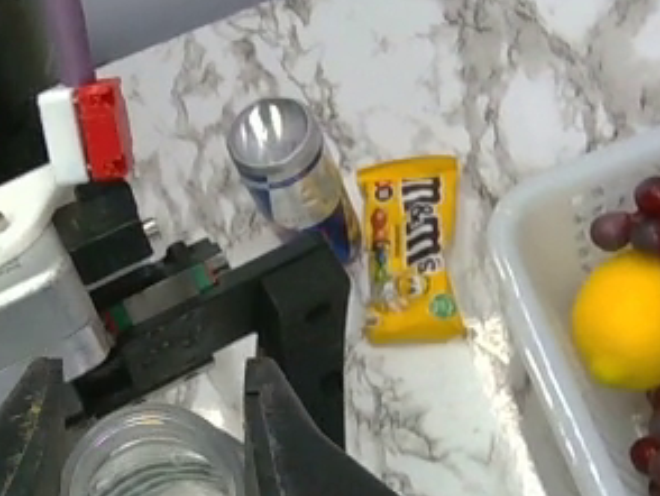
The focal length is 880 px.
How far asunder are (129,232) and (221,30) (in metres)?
0.58

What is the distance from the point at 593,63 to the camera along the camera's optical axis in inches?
24.42

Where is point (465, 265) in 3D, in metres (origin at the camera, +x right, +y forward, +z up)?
(0.083, 0.571, -0.012)

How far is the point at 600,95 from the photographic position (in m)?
0.61

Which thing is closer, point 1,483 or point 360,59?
point 1,483

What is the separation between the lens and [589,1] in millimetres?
644

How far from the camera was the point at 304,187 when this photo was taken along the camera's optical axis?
49.7cm

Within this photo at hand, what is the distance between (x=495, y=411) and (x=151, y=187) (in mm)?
299

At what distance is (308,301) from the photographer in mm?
224

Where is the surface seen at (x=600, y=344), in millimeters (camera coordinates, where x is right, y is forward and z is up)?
(135, 469, -49)

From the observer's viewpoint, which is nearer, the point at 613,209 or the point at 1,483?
the point at 1,483

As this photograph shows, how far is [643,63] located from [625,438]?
261 mm

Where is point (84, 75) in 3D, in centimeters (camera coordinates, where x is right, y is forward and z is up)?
(-4.7, 16.6, 3.3)

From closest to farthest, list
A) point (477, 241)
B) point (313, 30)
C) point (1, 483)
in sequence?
point (1, 483), point (477, 241), point (313, 30)

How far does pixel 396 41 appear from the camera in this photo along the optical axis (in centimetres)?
66.7

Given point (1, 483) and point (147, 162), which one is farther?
point (147, 162)

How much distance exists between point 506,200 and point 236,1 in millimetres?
386

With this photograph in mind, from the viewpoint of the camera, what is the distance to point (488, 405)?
1.733 feet

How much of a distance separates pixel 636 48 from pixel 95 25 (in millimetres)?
425

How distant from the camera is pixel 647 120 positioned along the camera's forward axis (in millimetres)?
591

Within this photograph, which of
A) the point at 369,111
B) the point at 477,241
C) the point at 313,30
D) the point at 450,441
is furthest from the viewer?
the point at 313,30

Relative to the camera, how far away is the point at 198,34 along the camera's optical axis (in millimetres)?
721

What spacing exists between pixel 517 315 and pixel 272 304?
240mm
